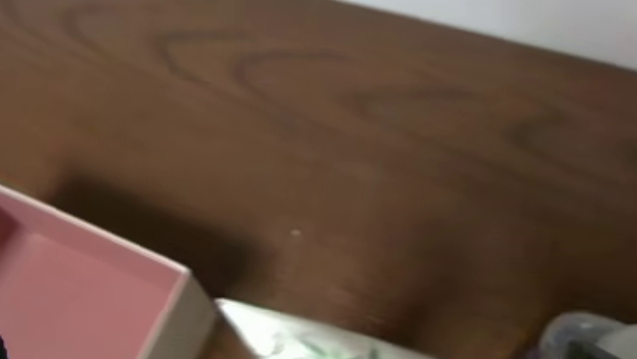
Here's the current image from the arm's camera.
How far away from the viewer does pixel (634, 218) sit? A rough figure will do. That's 0.42 metres.
How far away from the viewer does pixel (114, 156) sit? A rough figure will do. That's 0.47 metres.
How far away from the viewer does pixel (468, 247) sit? A rough figure will do. That's 0.41 metres.
How far away from the viewer does pixel (69, 356) sit? A rough figure will do. That's 0.39 metres.
How far away from the viewer does pixel (387, 62) sit? A rough figure will do. That's 0.50 metres.
How far away from the viewer does pixel (550, 63) sit? A rough figure will do. That's 0.49 metres.
camera to pixel (97, 14) distance pls
A rough figure will do. Somewhere near 0.55 metres.
distance pixel (97, 14) and pixel (468, 247)
A rough figure will do. Roughly 0.41 metres.
